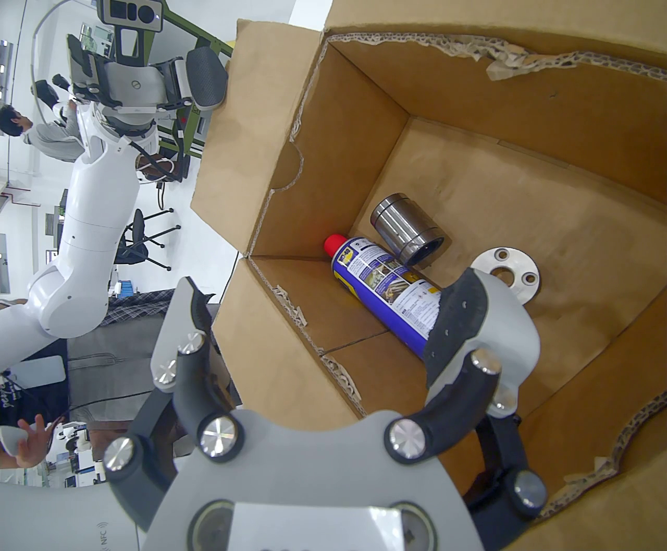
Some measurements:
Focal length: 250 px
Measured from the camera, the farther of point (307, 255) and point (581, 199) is point (307, 255).
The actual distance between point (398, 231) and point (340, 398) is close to 0.17 meters.
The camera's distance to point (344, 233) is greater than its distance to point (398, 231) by 0.11 meters.
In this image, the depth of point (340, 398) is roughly 0.18 meters.
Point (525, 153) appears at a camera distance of 0.22 meters.
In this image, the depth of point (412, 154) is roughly 0.30 meters.
